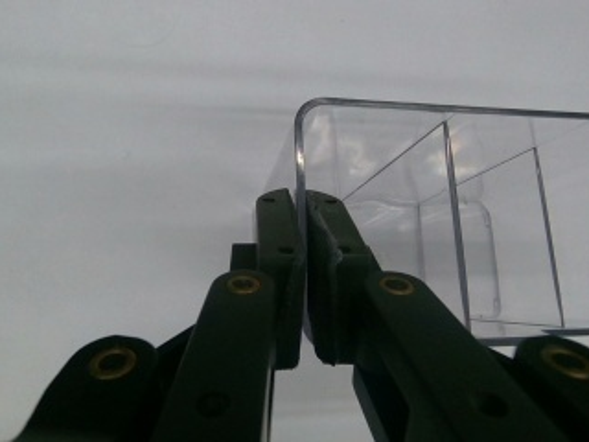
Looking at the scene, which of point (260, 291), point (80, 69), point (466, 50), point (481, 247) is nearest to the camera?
point (260, 291)

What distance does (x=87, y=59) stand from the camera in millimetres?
192

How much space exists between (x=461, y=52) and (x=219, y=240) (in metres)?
0.175

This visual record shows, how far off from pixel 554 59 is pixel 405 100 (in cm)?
10.2

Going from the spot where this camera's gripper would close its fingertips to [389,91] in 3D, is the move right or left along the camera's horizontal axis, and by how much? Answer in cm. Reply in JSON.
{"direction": "right", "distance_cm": 4.9}

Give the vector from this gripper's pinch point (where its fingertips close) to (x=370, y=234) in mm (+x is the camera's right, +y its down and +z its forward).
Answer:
(34, 5, 86)

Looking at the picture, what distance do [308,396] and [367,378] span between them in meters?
0.118

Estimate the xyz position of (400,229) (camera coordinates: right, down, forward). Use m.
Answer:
(0.052, 0.004, 0.202)

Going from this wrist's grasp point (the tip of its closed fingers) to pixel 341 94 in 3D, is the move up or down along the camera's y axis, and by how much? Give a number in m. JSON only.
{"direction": "up", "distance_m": 0.070}

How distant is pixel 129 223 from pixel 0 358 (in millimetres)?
78

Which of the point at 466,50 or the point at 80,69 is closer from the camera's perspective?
the point at 80,69

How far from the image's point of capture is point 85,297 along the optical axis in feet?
0.567

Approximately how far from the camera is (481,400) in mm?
54

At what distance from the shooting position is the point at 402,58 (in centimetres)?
22.8

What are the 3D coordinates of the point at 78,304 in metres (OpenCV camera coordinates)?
(-0.097, 0.037, 0.172)

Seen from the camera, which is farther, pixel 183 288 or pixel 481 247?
pixel 481 247

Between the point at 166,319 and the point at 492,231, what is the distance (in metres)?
0.170

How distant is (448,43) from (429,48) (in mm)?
13

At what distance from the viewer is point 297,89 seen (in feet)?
0.695

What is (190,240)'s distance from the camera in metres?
0.187

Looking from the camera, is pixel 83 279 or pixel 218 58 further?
pixel 218 58

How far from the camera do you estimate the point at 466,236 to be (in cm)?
21.2

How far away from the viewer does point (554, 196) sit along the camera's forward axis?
0.227m

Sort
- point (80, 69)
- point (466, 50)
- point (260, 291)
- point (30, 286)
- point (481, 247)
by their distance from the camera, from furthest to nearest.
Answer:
point (466, 50) > point (481, 247) > point (80, 69) > point (30, 286) > point (260, 291)

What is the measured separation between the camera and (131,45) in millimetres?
198

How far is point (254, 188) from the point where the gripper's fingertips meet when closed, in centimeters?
9.0

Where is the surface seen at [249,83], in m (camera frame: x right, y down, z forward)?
(-0.024, -0.071, 0.207)
